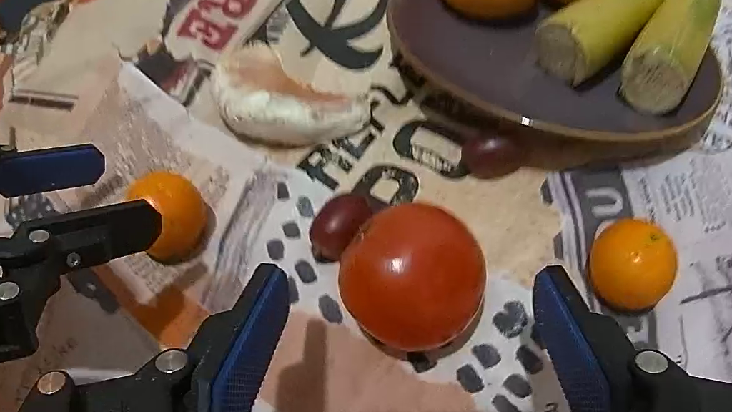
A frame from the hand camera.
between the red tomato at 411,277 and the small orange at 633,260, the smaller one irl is the small orange.
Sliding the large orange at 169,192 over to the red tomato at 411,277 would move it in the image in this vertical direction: down.
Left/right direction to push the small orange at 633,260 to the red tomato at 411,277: left.
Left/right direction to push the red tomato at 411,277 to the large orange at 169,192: left.
